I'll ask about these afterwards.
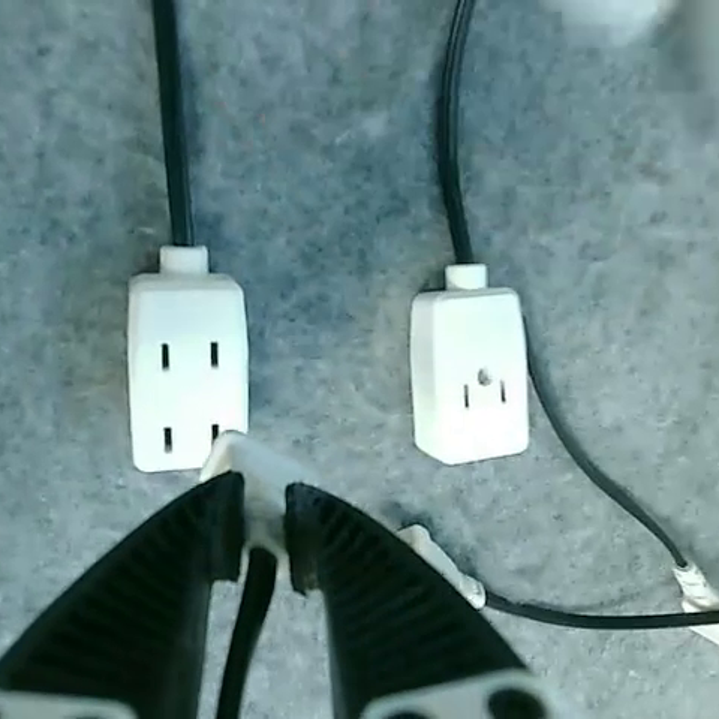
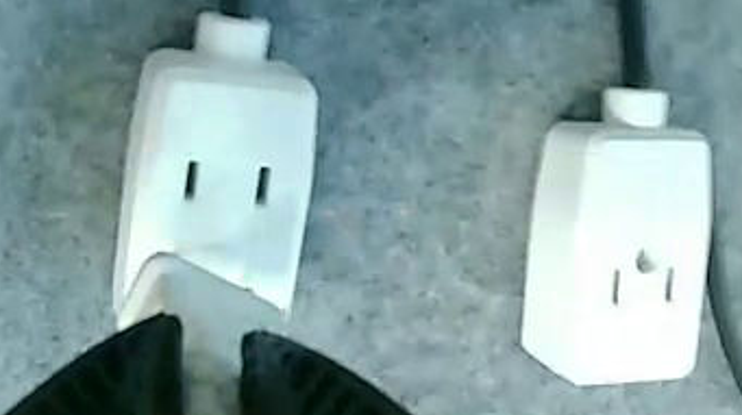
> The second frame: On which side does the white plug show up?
right
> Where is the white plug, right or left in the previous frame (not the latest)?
left
